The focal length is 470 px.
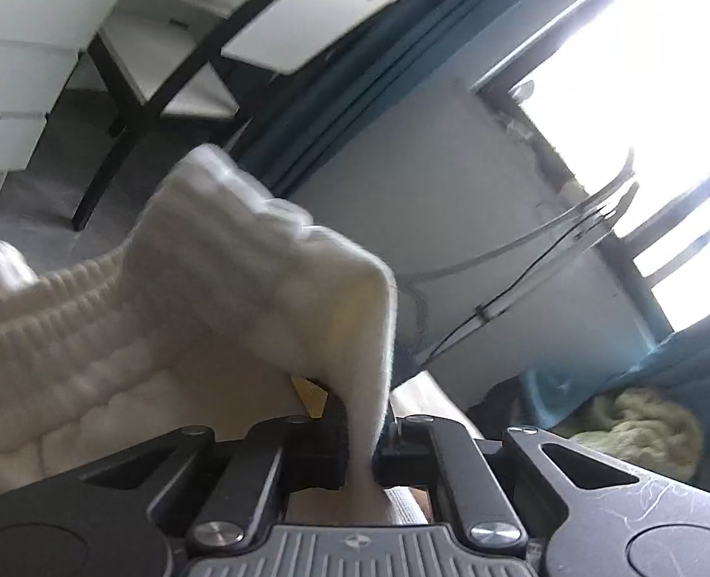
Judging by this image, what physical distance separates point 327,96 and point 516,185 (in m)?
0.67

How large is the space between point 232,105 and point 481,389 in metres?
1.19

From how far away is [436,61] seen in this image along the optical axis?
1.36 metres

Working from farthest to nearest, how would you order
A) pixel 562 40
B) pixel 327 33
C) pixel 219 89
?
pixel 562 40, pixel 219 89, pixel 327 33

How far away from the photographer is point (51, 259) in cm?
98.8

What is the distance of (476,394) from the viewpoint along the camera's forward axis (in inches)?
61.41

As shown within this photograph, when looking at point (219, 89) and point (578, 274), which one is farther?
point (578, 274)

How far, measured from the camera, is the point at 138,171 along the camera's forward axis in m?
1.40

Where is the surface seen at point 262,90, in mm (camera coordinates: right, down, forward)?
(-243, -517, 1148)

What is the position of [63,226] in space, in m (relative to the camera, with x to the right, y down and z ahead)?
(-0.761, -0.162, 1.064)

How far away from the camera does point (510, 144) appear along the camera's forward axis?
1.41 metres

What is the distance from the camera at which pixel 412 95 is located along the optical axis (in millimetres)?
1486

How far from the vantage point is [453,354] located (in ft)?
5.13

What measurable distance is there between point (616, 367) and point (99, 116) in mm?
1939

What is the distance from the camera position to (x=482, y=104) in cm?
142.6

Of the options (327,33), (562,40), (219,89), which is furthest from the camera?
(562,40)

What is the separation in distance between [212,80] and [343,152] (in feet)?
1.85

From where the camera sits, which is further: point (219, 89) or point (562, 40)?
point (562, 40)

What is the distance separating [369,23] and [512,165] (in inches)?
25.46

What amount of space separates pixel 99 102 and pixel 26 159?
66.3cm

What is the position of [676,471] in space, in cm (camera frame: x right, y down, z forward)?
(93.5, 53.3, 107.1)

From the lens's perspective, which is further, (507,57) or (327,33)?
(507,57)

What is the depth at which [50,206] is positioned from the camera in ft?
3.47
